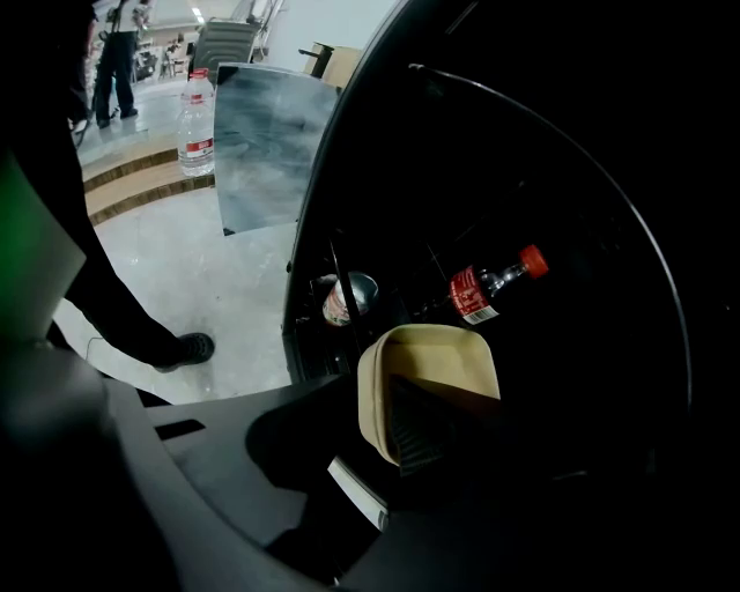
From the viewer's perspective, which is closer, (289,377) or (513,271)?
(513,271)

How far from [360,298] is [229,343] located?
2.449ft

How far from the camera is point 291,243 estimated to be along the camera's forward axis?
0.995 m

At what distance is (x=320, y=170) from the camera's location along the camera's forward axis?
0.532 feet

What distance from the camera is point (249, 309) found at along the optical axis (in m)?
0.730

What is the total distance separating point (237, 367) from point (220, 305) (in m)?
0.297

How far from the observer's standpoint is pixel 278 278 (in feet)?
2.835

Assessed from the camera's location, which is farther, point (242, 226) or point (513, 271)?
point (242, 226)

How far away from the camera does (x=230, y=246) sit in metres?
0.805

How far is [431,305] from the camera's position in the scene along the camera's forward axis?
216 millimetres

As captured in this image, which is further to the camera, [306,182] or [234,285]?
[306,182]

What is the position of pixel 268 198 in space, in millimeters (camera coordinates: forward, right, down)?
(794, -548, -508)

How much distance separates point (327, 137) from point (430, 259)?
29.8cm

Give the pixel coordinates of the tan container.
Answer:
[445, 353]

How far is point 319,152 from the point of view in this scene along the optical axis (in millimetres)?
155

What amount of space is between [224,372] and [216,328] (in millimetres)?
197

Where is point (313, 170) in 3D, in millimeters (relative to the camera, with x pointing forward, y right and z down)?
(170, -65, -139)

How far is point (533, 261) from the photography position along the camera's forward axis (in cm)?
12.5

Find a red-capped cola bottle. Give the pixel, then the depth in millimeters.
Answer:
[491,287], 153 millimeters
